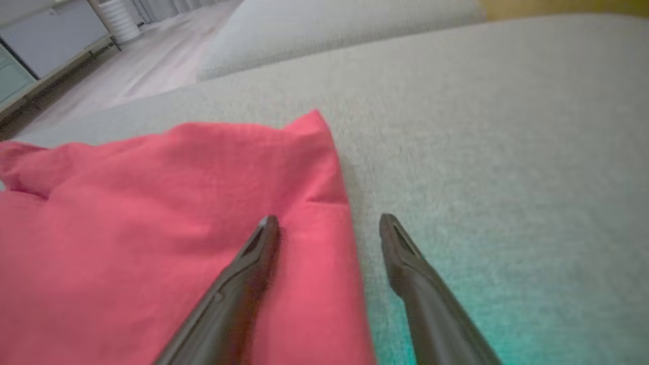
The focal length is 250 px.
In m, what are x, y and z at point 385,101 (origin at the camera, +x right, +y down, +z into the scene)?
(0.042, -0.071, 0.174)

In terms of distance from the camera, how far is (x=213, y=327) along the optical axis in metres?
0.06

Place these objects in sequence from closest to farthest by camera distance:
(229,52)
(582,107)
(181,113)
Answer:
(582,107), (181,113), (229,52)

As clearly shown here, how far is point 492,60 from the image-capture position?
19.3 cm

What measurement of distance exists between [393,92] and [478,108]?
58 mm

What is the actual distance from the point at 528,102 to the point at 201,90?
0.29 m

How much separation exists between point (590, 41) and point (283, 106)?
270mm

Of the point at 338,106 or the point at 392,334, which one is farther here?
the point at 338,106

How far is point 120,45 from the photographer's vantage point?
2444 millimetres

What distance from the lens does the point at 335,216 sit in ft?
0.33

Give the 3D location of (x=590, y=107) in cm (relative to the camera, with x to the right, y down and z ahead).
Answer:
(15.9, -5.7, 14.1)

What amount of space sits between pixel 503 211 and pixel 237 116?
185mm

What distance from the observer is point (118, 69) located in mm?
1865

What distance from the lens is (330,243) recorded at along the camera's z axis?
0.09m

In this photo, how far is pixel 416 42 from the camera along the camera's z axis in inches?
9.62

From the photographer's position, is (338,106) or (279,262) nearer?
(279,262)

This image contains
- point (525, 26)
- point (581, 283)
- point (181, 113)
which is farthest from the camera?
point (525, 26)

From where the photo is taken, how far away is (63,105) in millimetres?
1612

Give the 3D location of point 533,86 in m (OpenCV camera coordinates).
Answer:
(0.140, -0.078, 0.162)

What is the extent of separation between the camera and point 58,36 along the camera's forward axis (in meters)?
1.70

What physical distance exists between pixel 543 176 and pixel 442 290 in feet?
0.30

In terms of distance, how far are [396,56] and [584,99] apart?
143mm
